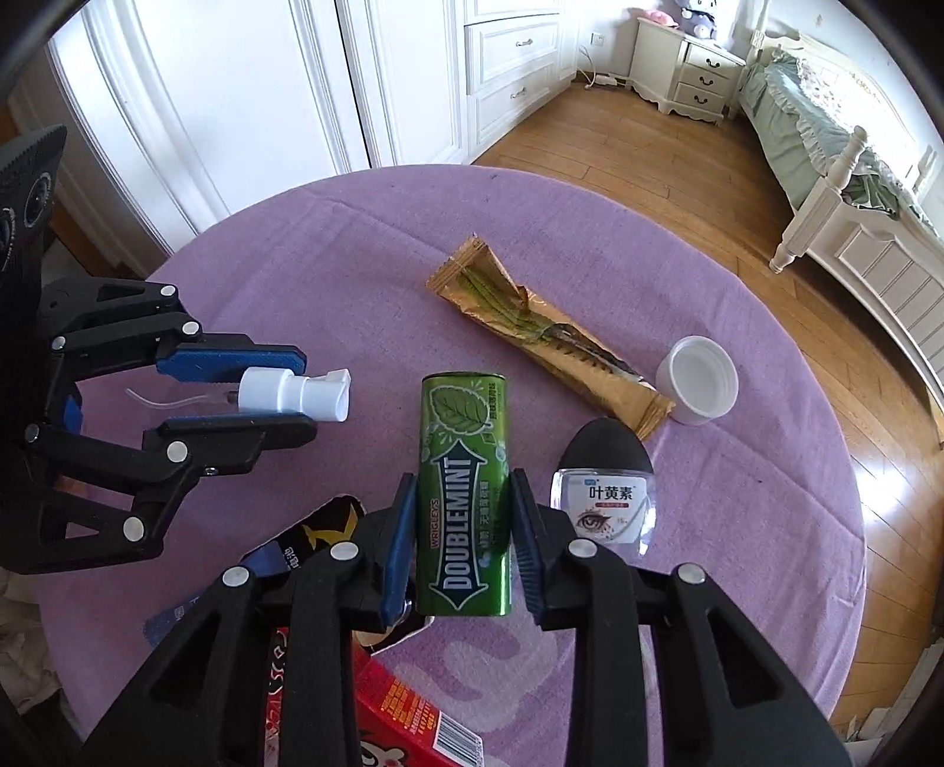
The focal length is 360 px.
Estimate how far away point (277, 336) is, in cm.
15.9
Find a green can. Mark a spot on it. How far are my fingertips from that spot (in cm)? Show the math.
Where the fingertips would meet: at (465, 494), depth: about 12.9 cm
Green can: at (464, 515), depth: about 10.7 cm
Ahead = object depth - fingertip depth = 10.7 - 12.9 = -2.2 cm
Right of the fingertips: about -0.1 cm
Down from the fingertips: about 0.0 cm
Total distance = sqrt(ahead^2 + right^2 + down^2) = sqrt((-2.2)^2 + (-0.1)^2 + 0.0^2) = 2.2 cm
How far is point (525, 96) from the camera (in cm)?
109.5
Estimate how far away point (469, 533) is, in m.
0.10
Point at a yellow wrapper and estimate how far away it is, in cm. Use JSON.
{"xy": [473, 281], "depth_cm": 15.6}
